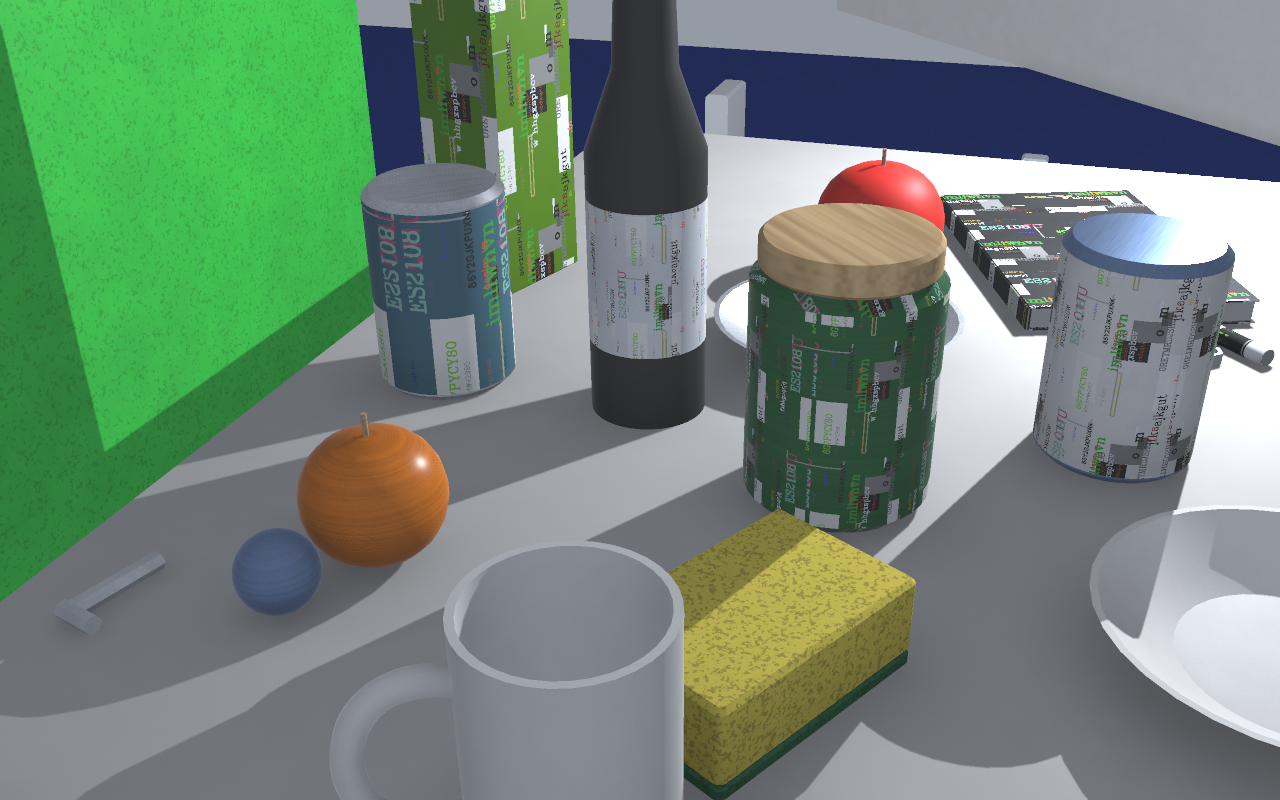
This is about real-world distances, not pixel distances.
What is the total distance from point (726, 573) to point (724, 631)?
3.4 cm

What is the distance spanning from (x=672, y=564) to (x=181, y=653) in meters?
0.20

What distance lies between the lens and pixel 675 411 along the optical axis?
0.65 metres

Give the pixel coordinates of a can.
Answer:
(1131, 345)

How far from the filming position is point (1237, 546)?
0.52 meters

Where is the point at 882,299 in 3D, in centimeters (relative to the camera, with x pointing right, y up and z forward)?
(9.7, 4.0, 51.0)

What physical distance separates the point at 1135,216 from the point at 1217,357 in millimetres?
148

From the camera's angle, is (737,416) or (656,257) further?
(737,416)

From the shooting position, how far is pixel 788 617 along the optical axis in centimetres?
44.6

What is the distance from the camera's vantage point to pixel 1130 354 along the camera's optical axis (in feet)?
1.85

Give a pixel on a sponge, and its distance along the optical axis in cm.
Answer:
[780,643], 43.4 cm

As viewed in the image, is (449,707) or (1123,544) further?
(1123,544)

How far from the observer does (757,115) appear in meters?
4.23

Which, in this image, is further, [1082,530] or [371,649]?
[1082,530]

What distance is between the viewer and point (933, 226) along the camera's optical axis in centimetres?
54.1

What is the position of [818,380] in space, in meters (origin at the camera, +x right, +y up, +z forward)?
(0.074, 0.008, 0.524)

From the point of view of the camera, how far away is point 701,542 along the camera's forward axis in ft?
1.83

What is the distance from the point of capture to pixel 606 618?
0.40 m

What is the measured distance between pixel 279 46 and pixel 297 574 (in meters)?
0.71
